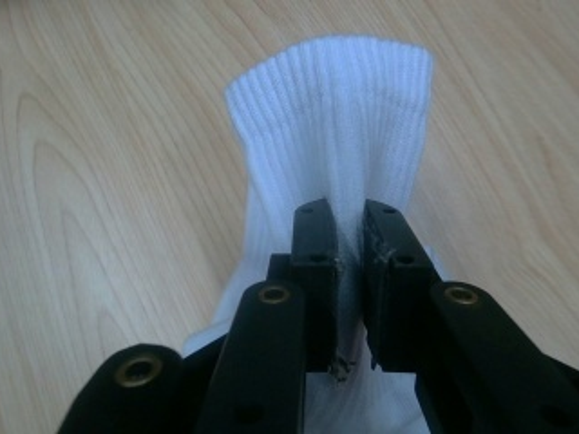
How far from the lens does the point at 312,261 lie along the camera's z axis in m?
0.079

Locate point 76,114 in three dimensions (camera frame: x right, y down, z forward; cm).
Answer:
(-10.3, -5.0, 19.5)

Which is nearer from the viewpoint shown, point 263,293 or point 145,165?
point 263,293

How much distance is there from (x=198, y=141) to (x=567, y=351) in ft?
0.635

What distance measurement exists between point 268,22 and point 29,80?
125 mm

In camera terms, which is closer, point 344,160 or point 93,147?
point 344,160

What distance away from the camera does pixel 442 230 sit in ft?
0.600

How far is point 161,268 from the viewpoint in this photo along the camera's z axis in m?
0.174

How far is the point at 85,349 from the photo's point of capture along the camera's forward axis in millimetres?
163

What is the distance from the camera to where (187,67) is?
20.5 centimetres

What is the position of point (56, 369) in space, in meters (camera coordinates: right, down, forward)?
(-0.093, 0.061, 0.160)

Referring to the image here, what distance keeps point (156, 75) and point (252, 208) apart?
0.292ft

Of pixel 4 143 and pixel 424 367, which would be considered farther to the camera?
pixel 4 143

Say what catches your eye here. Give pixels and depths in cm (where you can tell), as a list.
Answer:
- white sock [333, 127]
- desk [58, 181]: 18.4 cm

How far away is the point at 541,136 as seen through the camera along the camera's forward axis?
0.200m

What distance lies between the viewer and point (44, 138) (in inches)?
7.49

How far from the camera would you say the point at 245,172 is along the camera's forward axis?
0.188 m

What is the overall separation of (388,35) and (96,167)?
16.7 centimetres
